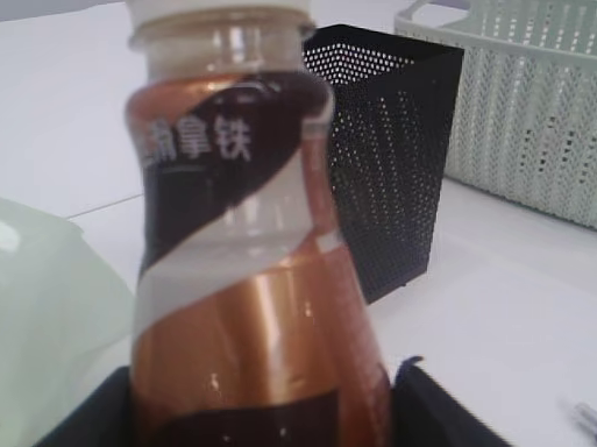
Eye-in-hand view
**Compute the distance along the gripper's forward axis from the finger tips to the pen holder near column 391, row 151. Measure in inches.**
4.9

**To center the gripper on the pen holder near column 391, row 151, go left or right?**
right

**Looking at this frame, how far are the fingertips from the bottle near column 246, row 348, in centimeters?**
3.9

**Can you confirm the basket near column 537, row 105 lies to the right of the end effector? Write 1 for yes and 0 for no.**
1

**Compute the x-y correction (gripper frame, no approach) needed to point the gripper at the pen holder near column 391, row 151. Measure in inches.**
1.9 right, 1.3 up

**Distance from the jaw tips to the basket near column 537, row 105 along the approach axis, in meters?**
0.210

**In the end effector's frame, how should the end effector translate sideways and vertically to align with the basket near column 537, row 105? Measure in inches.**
5.6 right, 1.6 up

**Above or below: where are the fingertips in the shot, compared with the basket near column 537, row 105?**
below

